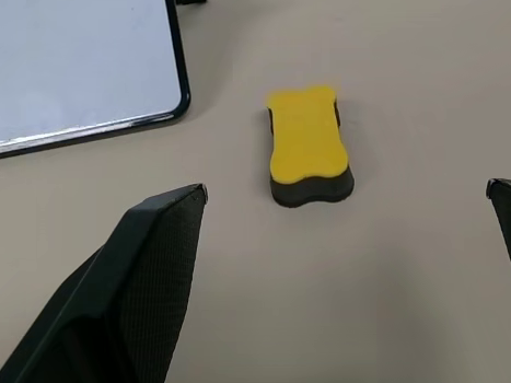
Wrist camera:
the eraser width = 3.1 centimetres
